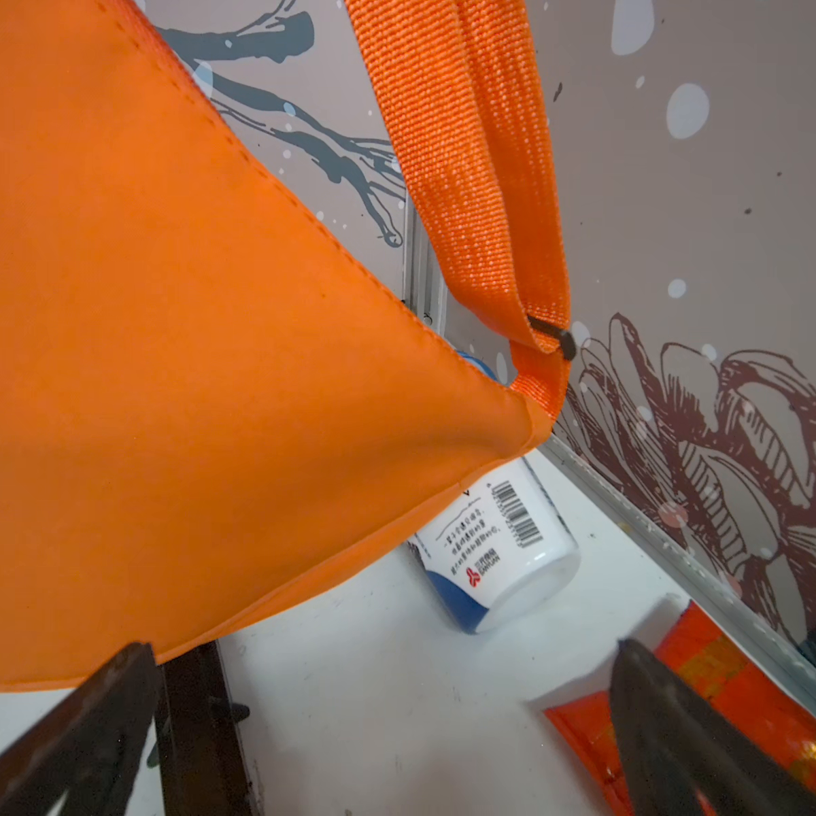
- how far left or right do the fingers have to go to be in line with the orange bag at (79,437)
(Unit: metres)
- left: 0.071 m
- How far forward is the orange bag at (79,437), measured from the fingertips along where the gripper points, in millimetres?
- 29 mm
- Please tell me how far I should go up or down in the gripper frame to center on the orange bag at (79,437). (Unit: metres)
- up: 0.034 m
